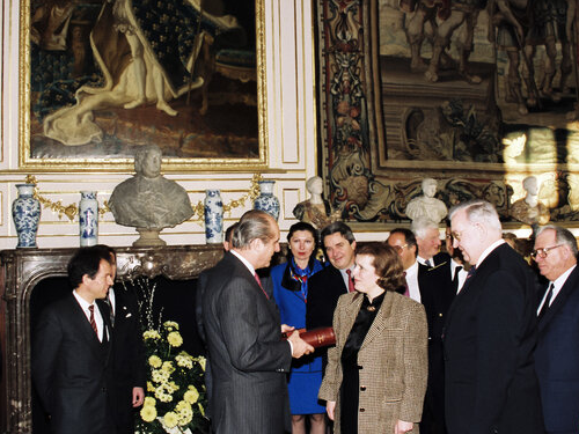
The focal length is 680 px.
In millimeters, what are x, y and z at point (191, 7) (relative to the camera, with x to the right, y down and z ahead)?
(-1099, -2355, 7663)

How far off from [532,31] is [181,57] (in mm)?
4486

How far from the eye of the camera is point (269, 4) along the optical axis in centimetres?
791

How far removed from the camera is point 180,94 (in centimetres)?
759

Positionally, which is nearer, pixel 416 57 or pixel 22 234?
pixel 22 234

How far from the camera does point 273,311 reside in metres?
3.61

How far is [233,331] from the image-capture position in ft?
11.1

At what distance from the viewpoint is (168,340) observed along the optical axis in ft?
19.6

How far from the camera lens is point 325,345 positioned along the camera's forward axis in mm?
3789

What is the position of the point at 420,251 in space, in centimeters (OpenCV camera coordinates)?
(110, 29, 572)

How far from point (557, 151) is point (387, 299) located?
6.11 metres

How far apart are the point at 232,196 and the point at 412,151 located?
7.44 ft

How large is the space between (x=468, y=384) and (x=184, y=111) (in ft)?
17.2

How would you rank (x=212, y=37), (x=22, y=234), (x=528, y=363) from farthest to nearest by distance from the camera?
(x=212, y=37) → (x=22, y=234) → (x=528, y=363)

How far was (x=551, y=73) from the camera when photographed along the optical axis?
28.9ft

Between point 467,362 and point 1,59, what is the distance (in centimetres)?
597

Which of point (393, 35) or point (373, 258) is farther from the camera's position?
point (393, 35)

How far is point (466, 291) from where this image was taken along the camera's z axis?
3216mm

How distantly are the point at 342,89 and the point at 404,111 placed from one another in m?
0.82

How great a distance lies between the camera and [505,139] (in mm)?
8562

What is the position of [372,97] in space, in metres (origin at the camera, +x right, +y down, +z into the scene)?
(0.99, -1.42, 8.15)

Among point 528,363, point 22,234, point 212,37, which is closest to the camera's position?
point 528,363

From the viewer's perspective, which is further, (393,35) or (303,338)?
(393,35)
